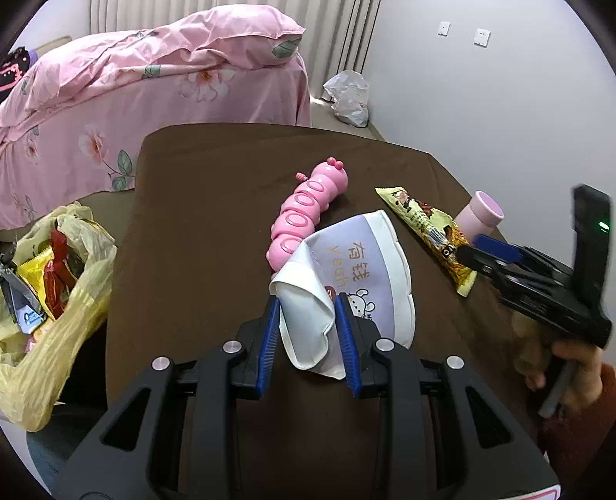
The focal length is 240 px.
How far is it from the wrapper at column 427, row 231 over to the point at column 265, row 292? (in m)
About 0.174 m, straight-line.

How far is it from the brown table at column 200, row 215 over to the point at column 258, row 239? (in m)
About 0.056 m, straight-line.

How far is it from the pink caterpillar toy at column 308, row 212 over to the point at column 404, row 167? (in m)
About 0.259 m, straight-line.

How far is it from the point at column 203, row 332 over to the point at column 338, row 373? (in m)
About 0.084 m, straight-line.

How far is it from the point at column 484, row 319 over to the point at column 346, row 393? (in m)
About 0.173 m, straight-line.

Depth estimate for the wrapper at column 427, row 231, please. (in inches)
Around 8.8 in.

